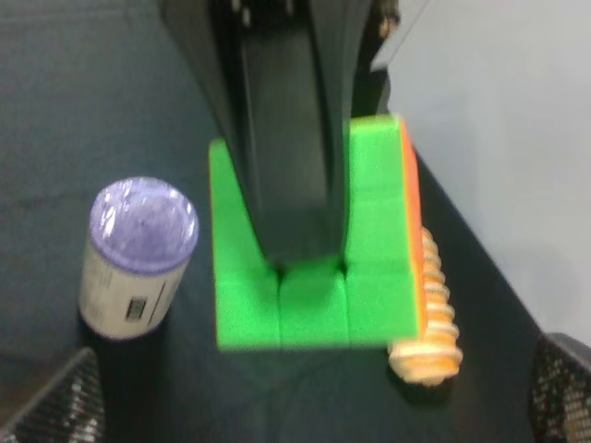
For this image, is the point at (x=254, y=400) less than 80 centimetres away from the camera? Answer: yes
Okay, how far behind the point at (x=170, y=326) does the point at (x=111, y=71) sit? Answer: 11.8 centimetres
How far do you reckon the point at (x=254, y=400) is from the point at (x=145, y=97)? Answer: 30.0 centimetres
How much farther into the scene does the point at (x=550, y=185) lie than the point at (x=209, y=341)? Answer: 8.5 centimetres
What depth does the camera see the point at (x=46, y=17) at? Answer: 54.4 centimetres
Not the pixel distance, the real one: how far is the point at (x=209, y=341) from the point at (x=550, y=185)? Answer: 33.2 centimetres
